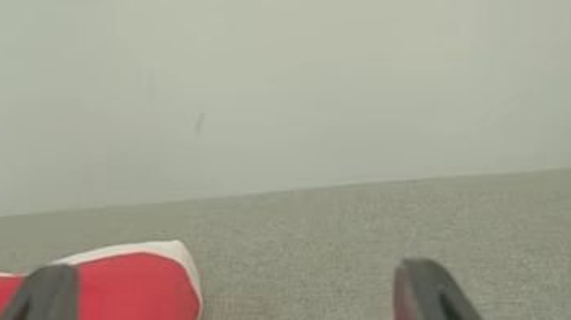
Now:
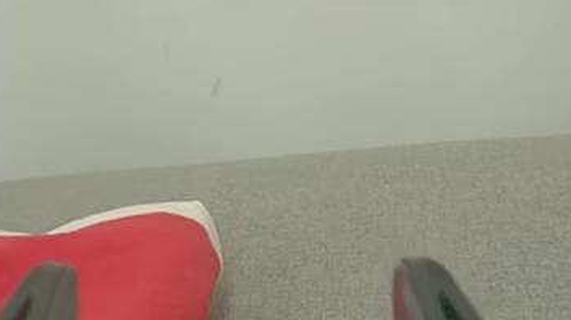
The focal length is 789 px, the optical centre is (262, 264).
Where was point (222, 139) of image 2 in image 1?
[207, 175]
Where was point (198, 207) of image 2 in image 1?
[177, 246]
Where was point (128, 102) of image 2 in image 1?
[114, 139]
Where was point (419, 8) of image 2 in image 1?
[399, 47]
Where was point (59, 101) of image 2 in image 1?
[45, 137]
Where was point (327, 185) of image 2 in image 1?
[308, 222]
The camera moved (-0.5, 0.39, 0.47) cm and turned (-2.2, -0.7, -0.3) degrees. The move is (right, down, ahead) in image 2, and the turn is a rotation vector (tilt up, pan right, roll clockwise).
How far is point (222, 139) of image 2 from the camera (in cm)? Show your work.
Match in image 1: (207, 175)
Lens distortion: small
Without the rotation = (207, 175) rotated by (2.2, 0.7, 0.3) degrees = (217, 144)
Disparity in x = 217 - 222 = -5 px, too small to triangulate
Depth ≈ 65.2 cm
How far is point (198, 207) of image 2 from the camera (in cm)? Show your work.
Match in image 1: (177, 246)
Lens distortion: small
Without the rotation = (177, 246) rotated by (2.2, 0.7, 0.3) degrees = (187, 215)
Disparity in x = 187 - 198 = -11 px
Pixels from centre = 187 - 262 = -75 px
Depth = (focal length × move right - pixels from centre × move ahead) / disparity = (789 × (-0.5) - (-75) × 0.47) / (-11) = (-394.5 - (-35.25)) / (-11) = -359.25 / (-11) = 32.7 cm
